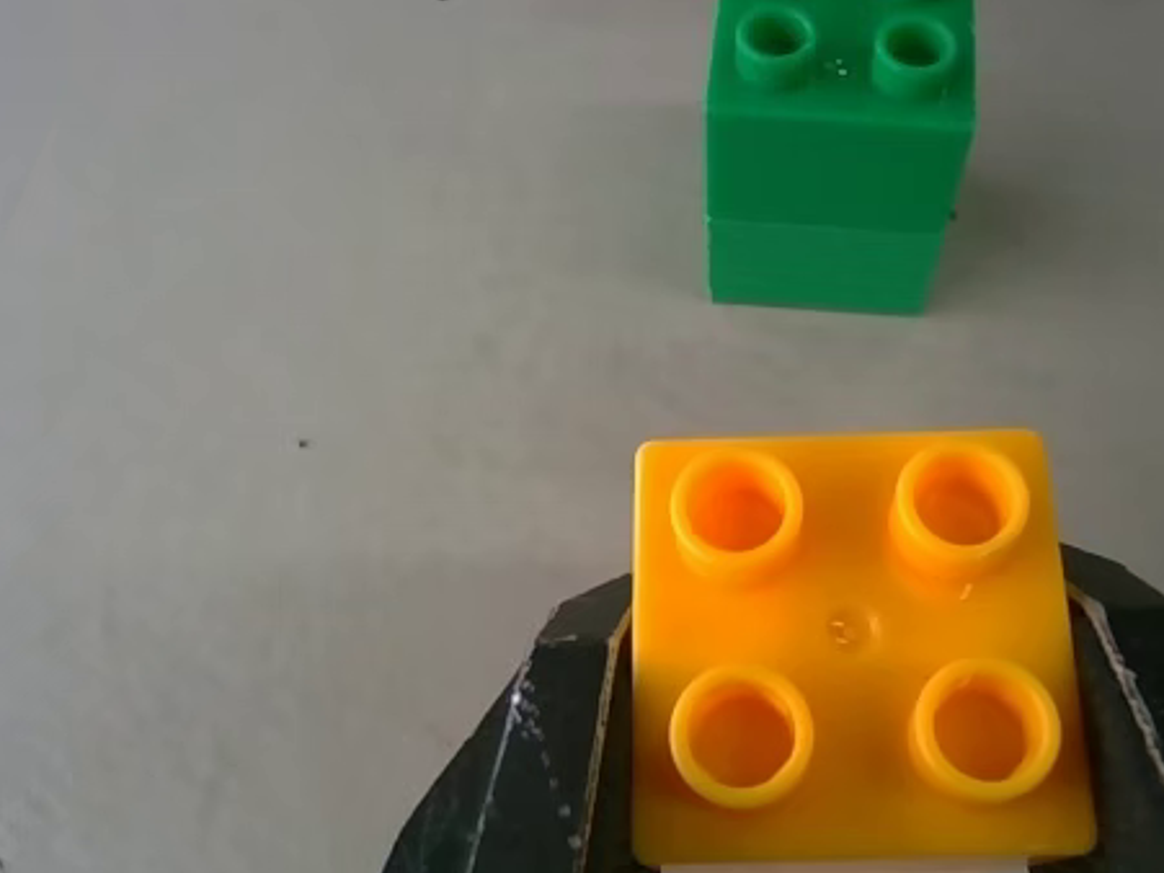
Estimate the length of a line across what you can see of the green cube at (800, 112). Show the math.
True size ~ 3.0 cm
Edges: (705, 108), (975, 120)
Size in pixels = sqrt((975 - 705)**2 + (120 - 108)**2) = 270 px
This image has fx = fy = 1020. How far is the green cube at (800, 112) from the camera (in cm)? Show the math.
Distance = focal length * true size / size in pixels = 1020 * 3.0 / 270 = 11.3 cm
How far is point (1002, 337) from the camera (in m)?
0.141
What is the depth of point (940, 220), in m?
0.126
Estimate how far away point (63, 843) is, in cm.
12.0
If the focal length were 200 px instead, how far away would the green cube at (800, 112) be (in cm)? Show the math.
Distance = focal length * true size / size in pixels = 200 * 3.0 / 270 = 2.2 cm
